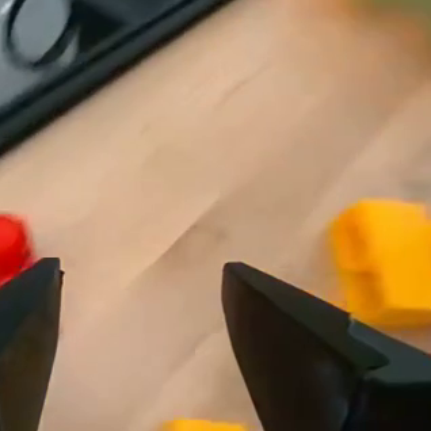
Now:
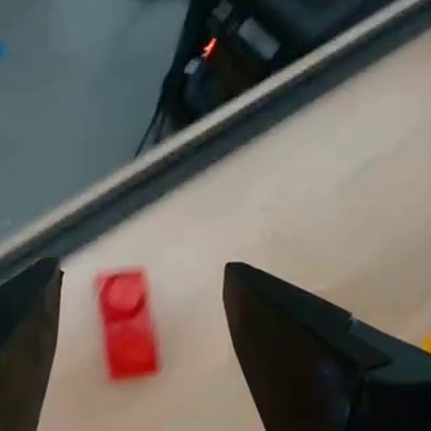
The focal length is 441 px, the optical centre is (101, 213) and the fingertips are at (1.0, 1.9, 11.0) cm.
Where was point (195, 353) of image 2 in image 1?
[90, 282]
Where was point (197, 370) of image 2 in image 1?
[96, 308]
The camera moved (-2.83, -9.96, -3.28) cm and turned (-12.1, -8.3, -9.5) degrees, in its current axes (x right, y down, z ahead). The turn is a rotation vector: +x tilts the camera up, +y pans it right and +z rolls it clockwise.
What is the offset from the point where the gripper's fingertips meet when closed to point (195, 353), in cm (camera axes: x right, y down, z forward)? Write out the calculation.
Same point in image 1: (90, 282)
Lens distortion: small
Without the rotation = (90, 282) rotated by (12.1, 8.3, 9.5) degrees = (150, 191)
Disparity in y = 191 - 353 = -162 px
Pixels from centre = 191 - 213 = -22 px
Depth = (focal length * move down - pixels from centre * move ahead) / disparity = (441 * (-9.96) - (-22) * (-3.28)) / (-162) = (-4392.36 - 72.16) / (-162) = -4464.52 / (-162) = 27.6 cm
Right of the camera = (x - centre x) * depth / focal length = (195 - 101) * 27.6 / 441 = 5.9 cm
Down from the camera = (y - centre y) * depth / focal length = (353 - 213) * 27.6 / 441 = 8.8 cm
Offset = (right, down, depth) - fingertips = (5.9, 8.8, 27.6) - (1.0, 1.9, 11.0) = (4.9, 6.9, 16.6) cm
Between the fingers? no
